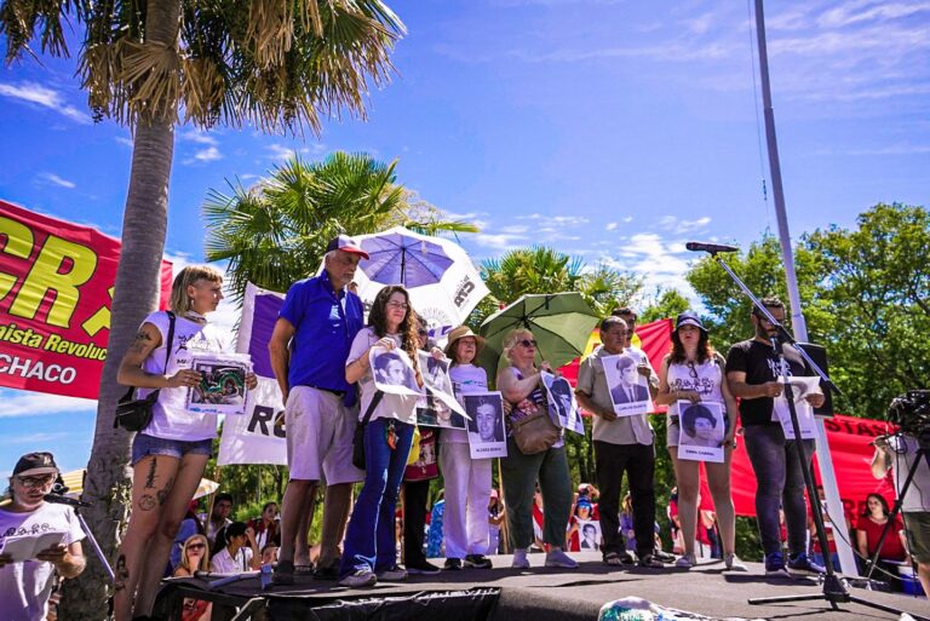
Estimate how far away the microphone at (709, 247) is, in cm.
464.5
